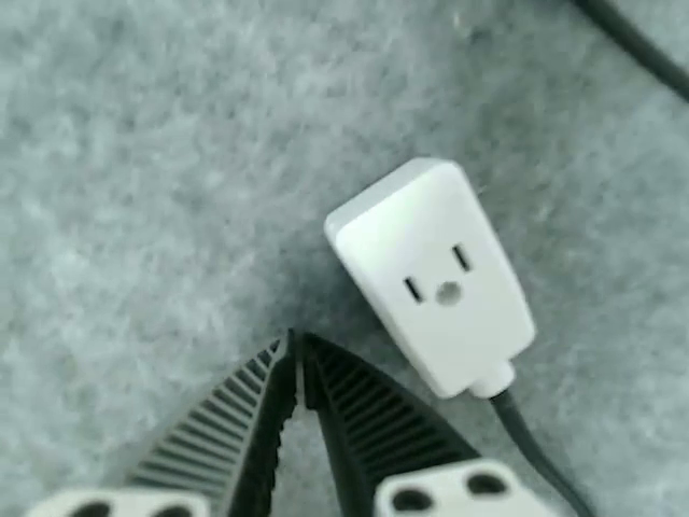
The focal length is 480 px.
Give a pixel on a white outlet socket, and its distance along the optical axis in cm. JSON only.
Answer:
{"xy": [431, 276], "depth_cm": 10.8}

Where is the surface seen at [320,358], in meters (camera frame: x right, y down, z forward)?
(-0.005, 0.023, 0.109)

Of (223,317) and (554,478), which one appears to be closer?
(223,317)

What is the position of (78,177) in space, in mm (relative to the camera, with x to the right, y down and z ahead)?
(-57, -17, 104)

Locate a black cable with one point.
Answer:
[634, 43]

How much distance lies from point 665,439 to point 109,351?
164 mm

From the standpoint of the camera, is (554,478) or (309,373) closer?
(309,373)

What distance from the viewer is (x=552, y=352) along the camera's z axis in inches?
5.41

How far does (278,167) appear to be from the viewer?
0.367 ft

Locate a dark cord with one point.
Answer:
(539, 453)

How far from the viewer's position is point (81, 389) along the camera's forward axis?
4.52 inches

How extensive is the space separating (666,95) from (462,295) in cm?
7.8

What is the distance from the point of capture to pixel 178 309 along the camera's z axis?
115mm

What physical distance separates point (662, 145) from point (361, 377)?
0.102 m

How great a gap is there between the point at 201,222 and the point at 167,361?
35 millimetres

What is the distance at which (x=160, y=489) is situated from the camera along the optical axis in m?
0.076

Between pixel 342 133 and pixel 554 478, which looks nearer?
pixel 342 133

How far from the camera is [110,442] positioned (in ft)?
0.391

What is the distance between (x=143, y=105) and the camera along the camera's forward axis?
4.09 inches

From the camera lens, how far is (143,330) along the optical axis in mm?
114
